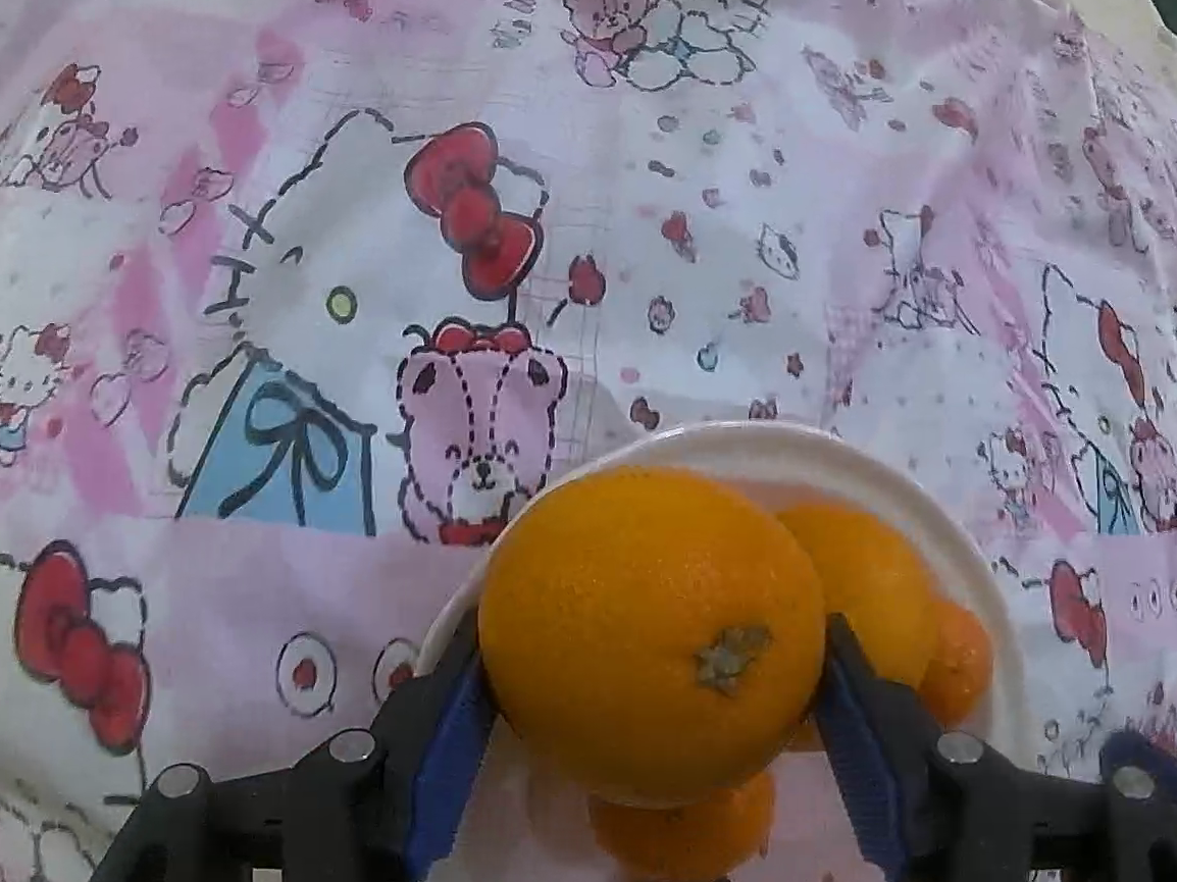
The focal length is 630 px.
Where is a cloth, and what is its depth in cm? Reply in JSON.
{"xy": [301, 186], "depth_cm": 14.9}
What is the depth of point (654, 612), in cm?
8.6
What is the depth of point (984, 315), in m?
0.24
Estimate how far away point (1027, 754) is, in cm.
17.3
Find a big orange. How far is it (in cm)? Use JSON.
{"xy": [652, 614], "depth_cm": 8.6}
